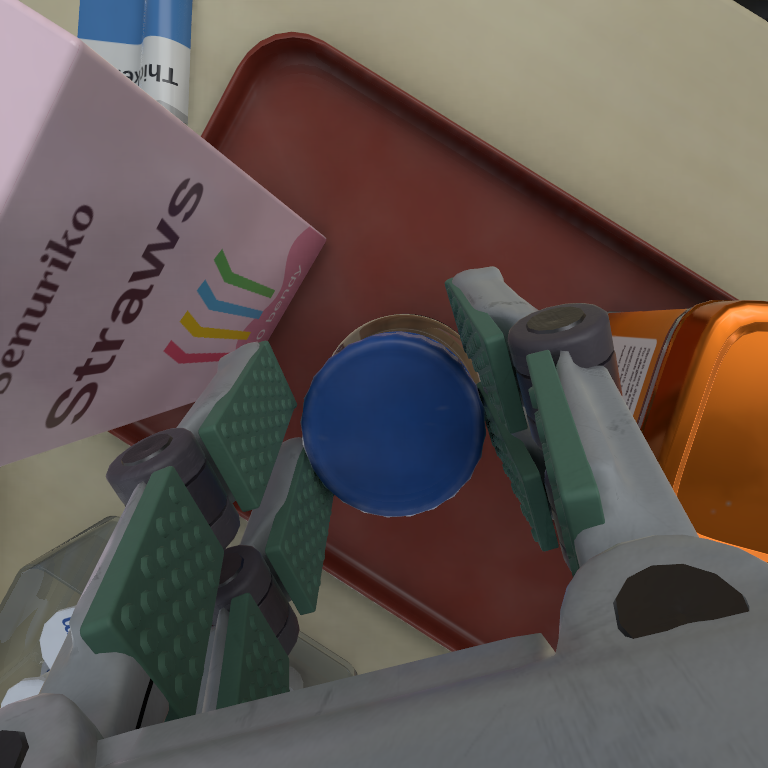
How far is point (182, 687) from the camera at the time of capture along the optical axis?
64 millimetres

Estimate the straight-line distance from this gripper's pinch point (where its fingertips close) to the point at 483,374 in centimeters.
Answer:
3.3

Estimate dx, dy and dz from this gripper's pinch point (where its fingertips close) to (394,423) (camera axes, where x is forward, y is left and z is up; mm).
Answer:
(5, -2, 0)

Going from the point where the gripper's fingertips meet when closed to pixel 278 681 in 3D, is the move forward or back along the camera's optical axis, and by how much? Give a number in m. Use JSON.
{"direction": "back", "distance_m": 0.034}

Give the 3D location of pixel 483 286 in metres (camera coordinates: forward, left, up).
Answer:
(0.114, -0.022, 0.021)

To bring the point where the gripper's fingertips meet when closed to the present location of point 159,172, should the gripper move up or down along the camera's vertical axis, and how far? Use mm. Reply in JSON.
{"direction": "up", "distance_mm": 55}

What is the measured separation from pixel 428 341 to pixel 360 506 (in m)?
0.05

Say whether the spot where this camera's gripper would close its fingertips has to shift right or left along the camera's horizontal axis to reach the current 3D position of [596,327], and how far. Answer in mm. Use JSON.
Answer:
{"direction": "right", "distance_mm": 31}

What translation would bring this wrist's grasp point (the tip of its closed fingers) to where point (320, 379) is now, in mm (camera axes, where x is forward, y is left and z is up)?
(5, 17, 11)

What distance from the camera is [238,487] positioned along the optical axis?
0.334ft

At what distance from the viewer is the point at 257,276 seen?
0.20m

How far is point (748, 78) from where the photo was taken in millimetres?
245

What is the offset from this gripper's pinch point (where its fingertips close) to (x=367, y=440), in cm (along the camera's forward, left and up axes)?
(0.6, 0.5, -0.5)

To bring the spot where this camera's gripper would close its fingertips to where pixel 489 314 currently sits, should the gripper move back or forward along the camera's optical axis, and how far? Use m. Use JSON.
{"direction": "back", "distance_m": 0.028}

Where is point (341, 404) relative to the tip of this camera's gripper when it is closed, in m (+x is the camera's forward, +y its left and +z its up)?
(0.006, 0.012, 0.005)

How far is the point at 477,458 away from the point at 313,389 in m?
0.04

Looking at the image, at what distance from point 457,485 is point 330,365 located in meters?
0.04

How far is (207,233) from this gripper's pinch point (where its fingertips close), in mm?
75

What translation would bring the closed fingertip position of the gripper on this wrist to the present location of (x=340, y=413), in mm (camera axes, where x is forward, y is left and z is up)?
(6, 12, 2)

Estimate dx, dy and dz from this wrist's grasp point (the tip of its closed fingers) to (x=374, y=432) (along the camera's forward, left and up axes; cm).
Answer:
(0.6, 0.3, -0.3)
